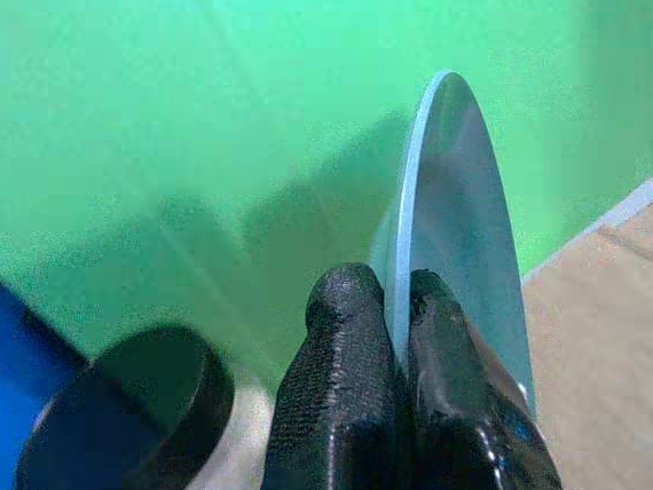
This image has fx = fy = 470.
Operator: The plate at column 462, row 227 from the surface at column 33, row 25, distance? Answer in cm. Leave out the unit.
Robot: 20.5
Operator: distance from camera to the surface at column 339, row 276? Answer in cm. Leave out the unit.
Robot: 8.3
Operator: Which one is closer up, the surface at column 432, row 64 or the surface at column 37, row 102?
Robot: surface at column 37, row 102
Operator: Which is farther away in this picture, the surface at column 33, row 25 or the surface at column 443, row 52?
Robot: surface at column 443, row 52
Operator: the depth at the plate at column 462, row 227? Answer in cm. Leave out the unit.
Robot: 22.0
Operator: Which is farther away in this picture, the surface at column 506, row 255 or the surface at column 628, row 16?
Robot: surface at column 628, row 16
Operator: The surface at column 432, row 64 and the surface at column 628, row 16: distance? Answer in cm. Leave out the unit.
Robot: 16.5
